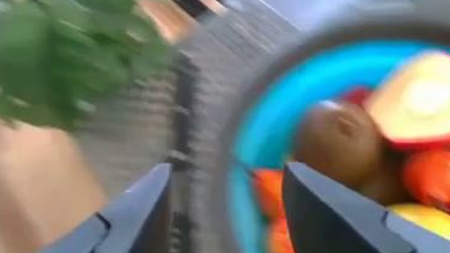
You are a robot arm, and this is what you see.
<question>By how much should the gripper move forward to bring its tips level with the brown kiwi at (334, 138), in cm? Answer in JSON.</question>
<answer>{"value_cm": 9.6}</answer>
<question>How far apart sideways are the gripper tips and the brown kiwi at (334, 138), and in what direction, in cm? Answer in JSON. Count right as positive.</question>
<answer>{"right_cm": 6.3}</answer>
